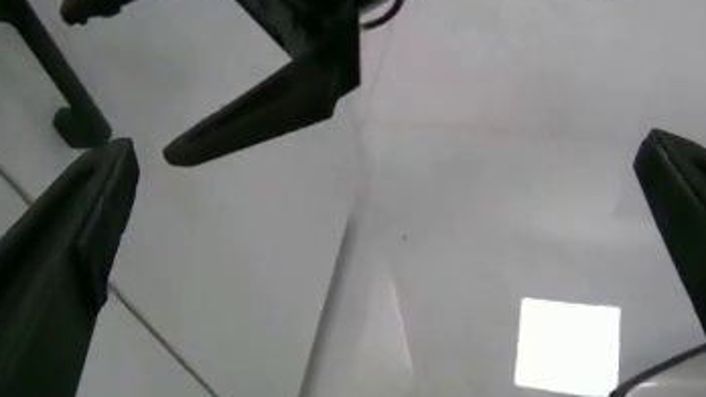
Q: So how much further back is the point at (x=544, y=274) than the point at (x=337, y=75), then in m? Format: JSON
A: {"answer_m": 0.604}
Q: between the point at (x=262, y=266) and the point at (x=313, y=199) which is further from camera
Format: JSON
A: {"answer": "point at (x=313, y=199)"}
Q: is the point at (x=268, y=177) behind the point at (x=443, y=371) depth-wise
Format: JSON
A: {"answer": false}
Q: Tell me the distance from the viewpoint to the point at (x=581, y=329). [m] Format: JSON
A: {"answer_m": 0.849}
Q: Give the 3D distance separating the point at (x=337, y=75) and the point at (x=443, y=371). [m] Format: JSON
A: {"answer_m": 0.612}
